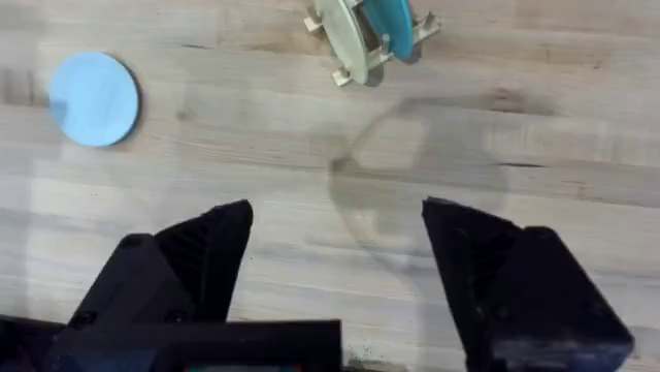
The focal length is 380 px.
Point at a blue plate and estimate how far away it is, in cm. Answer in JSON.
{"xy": [95, 101], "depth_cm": 46.6}
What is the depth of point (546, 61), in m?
0.417
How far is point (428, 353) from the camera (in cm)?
46.9
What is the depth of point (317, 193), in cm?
45.8
